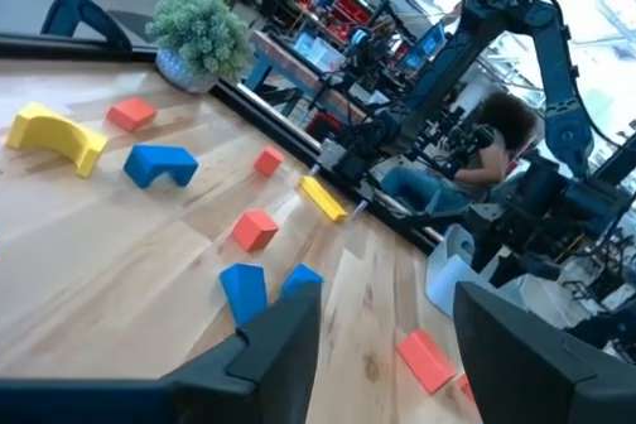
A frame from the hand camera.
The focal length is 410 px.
Answer right or left: where is the red-orange cube at (255, 231) relative to the yellow arch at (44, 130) in the photo? Right.
Left or right: which way does the yellow arch travel to reach the blue bar-shaped block at (299, 271) in this shot? Right.
with the blue bar-shaped block at (299, 271) as reference, is the yellow arch up or down in the image Up.
